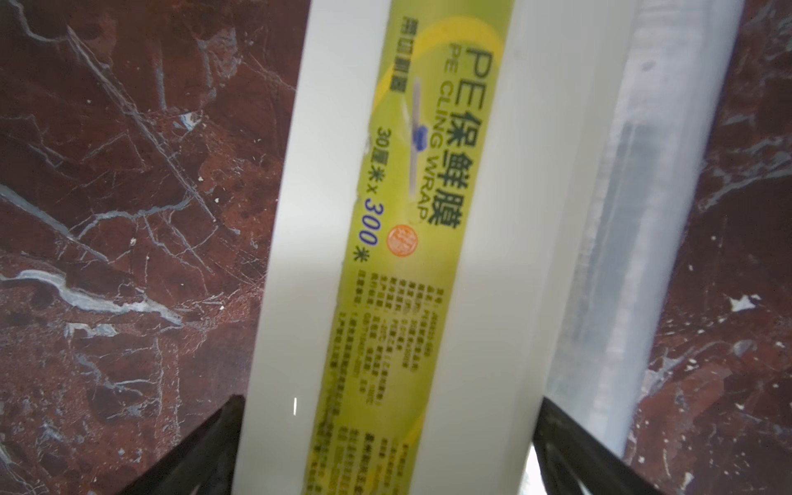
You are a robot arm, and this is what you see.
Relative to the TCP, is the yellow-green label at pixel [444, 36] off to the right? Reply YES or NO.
YES

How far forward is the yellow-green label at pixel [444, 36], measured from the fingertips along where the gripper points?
Roughly 0.021 meters ahead of the tips.

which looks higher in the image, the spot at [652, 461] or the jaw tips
The jaw tips are higher in the image.

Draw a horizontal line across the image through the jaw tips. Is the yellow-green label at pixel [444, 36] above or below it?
The yellow-green label at pixel [444, 36] appears above the jaw tips in the image.

